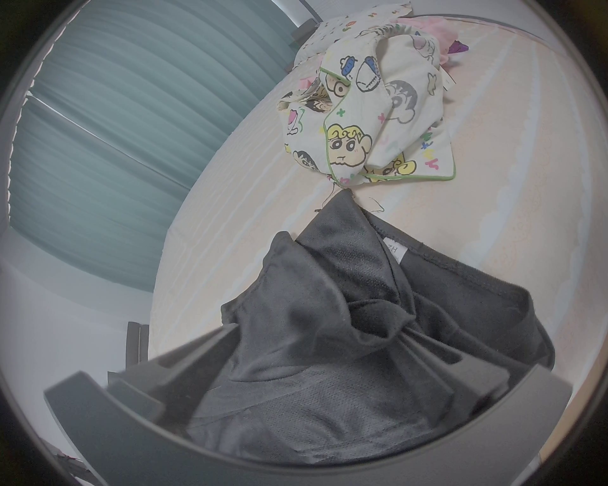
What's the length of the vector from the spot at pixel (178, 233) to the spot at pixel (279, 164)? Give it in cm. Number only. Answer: 66.7
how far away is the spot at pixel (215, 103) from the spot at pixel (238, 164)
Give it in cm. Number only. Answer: 111.0
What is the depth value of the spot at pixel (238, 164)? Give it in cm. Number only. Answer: 42.3
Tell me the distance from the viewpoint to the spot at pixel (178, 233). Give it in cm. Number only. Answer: 65.0
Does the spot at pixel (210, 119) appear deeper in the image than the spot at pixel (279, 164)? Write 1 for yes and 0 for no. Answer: 1
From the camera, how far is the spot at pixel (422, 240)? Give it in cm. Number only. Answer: 10.4
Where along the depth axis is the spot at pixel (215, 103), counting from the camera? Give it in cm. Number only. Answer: 92.8
